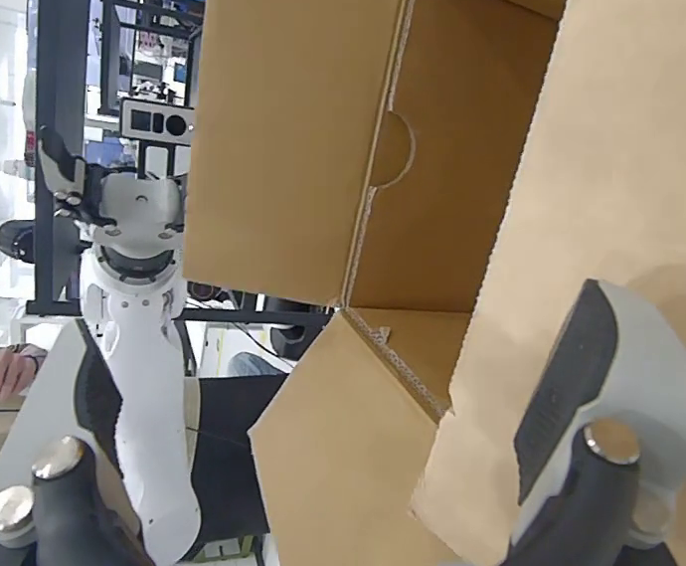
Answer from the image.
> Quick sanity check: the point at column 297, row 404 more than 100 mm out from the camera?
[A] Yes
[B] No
A
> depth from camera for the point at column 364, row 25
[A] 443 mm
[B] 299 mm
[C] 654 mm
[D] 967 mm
B
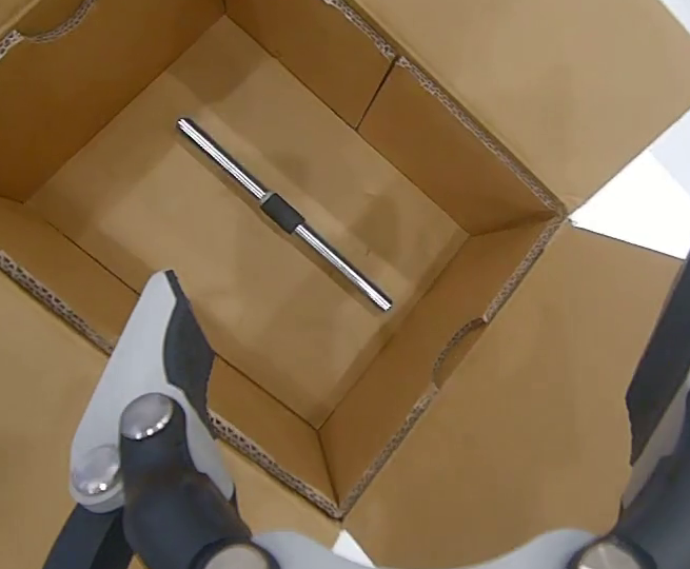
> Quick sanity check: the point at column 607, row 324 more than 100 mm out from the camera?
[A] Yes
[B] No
A
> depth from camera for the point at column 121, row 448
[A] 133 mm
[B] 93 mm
B
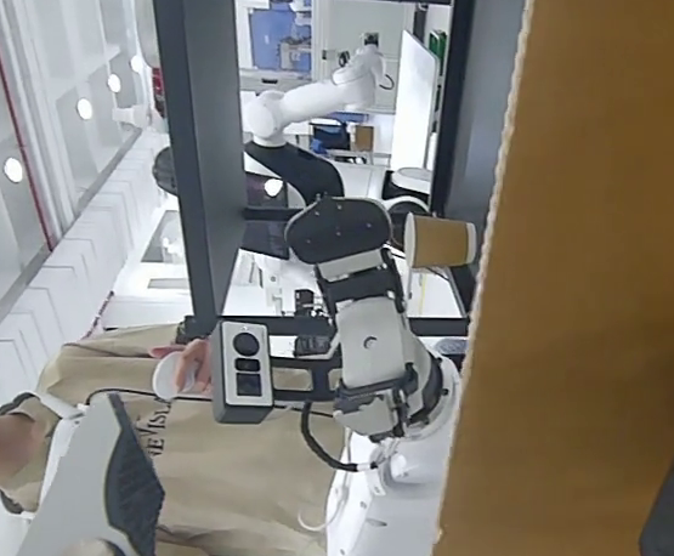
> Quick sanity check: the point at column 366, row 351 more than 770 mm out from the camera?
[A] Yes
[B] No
B
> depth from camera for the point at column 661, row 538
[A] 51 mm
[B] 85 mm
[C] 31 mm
B
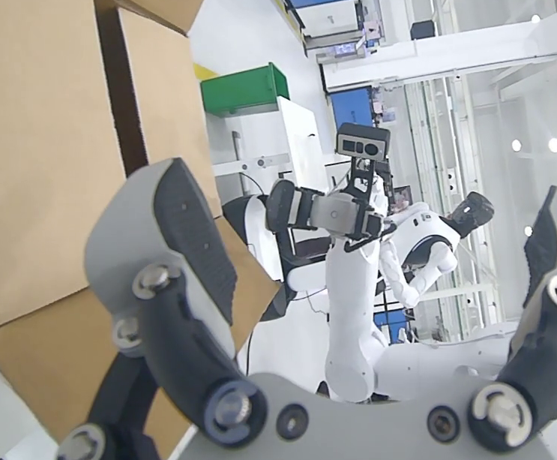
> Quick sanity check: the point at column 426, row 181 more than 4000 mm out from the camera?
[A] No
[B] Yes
B
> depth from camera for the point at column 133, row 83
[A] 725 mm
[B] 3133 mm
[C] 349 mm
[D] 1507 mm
C
